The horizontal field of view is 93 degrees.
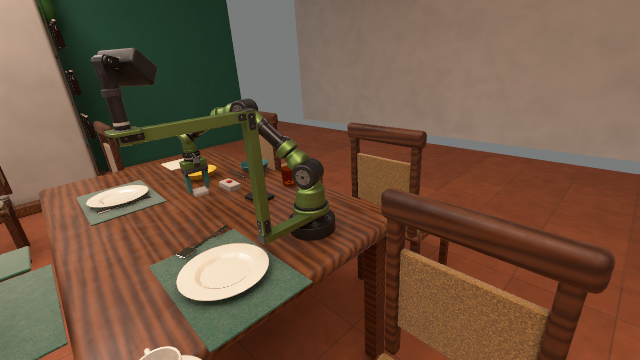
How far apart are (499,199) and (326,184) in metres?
1.752

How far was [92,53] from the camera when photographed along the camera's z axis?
4077 mm

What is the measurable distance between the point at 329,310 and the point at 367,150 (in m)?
3.261

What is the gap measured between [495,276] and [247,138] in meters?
1.851

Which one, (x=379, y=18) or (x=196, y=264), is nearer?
(x=196, y=264)

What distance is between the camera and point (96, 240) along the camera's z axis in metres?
1.133

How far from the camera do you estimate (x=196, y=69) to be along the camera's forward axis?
5.044 metres

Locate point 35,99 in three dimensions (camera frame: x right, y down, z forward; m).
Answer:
(-2.923, -0.827, 3.115)

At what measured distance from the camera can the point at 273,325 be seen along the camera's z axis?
166.2 cm

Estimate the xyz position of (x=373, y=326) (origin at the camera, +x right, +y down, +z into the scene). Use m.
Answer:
(0.238, 0.651, 1.346)

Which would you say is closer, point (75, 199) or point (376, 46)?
point (75, 199)

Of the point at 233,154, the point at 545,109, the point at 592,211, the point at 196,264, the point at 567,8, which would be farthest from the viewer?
the point at 233,154

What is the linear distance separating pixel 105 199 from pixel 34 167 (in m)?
2.665

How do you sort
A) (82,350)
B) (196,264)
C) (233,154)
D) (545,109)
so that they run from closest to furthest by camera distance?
(82,350), (196,264), (545,109), (233,154)

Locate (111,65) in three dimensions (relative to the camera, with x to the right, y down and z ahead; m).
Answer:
(-0.393, -0.216, 0.572)

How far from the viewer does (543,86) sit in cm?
398.4

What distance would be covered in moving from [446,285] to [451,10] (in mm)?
4976

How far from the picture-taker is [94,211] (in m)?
1.362

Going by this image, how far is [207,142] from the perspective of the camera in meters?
5.453

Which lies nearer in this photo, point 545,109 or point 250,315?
point 250,315

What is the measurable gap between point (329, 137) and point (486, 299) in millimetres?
5099

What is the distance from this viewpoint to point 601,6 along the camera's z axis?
3.398 meters

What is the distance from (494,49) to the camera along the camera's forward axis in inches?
167.61
